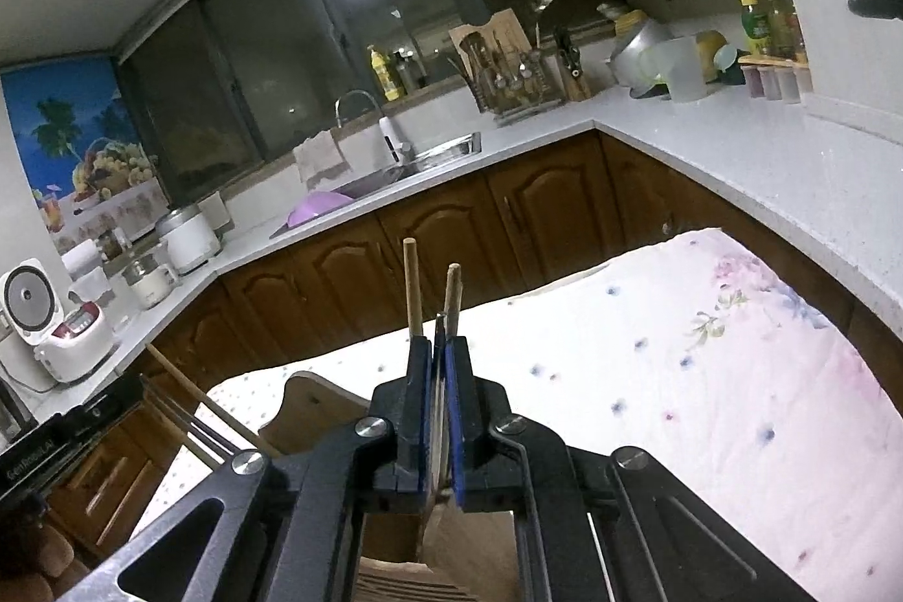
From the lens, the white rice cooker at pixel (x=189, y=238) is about 152cm away.
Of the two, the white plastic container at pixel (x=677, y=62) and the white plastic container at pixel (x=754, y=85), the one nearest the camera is the white plastic container at pixel (x=754, y=85).
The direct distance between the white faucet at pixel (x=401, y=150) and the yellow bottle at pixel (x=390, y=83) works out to 31cm.
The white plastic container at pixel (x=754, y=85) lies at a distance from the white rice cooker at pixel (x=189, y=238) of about 202cm.
